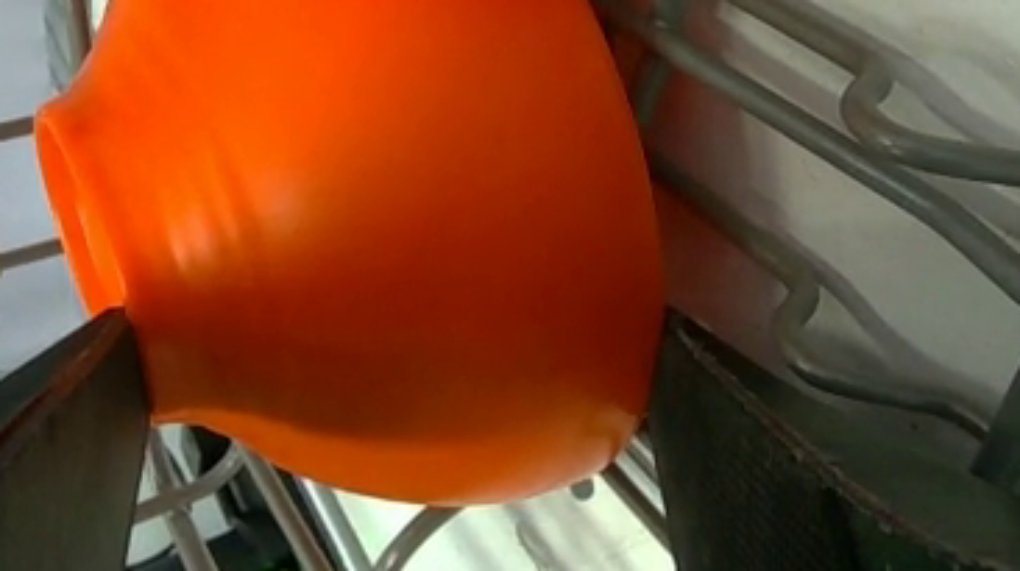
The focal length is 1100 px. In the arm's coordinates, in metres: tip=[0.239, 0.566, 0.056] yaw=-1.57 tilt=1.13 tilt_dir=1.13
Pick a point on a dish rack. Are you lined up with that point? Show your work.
Dish rack: pixel (904, 162)
Where the gripper would land if lowered straight down: (610, 233)
Offset right in the image ≈ 0.049 m
Offset up in the image ≈ 0.036 m
Image right, in the arm's axes = (cos(yaw), sin(yaw)) = (cos(-1.57), sin(-1.57)) = (0.001, -1.000)
Image up, in the arm's axes = (-sin(yaw), cos(yaw)) = (1.000, 0.001)
Move = offset right × image right + offset up × image up = 0.049 × (0.001, -1.000) + 0.036 × (1.000, 0.001) = (0.036, -0.049) m
New position = tip + move = (0.239, 0.566) + (0.036, -0.049) = (0.275, 0.517) m
Distance to move = √(0.036² + (-0.049)²) = 0.061 m
Lined up (within 0.02 m)? 0.061 ≥ 0.02, so no
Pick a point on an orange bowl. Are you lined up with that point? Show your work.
Orange bowl: pixel (341, 154)
Where the gripper would land if lowered straight down: (610, 233)
Offset right in the image ≈ 0.017 m (measured parallel to the ground, though from here the point appears left of the landing spot)
Offset up in the image ≈ 0.033 m
Image right, in the arm's axes = (cos(yaw), sin(yaw)) = (cos(-1.57), sin(-1.57)) = (0.001, -1.000)
Image up, in the arm's axes = (-sin(yaw), cos(yaw)) = (1.000, 0.001)
Move = offset right × image right + offset up × image up = 0.017 × (0.001, -1.000) + 0.033 × (1.000, 0.001) = (0.033, -0.017) m
New position = tip + move = (0.239, 0.566) + (0.033, -0.017) = (0.272, 0.549) m
Distance to move = √(0.033² + (-0.017)²) = 0.037 m
Lined up (within 0.02 m)? 0.037 ≥ 0.02, so no
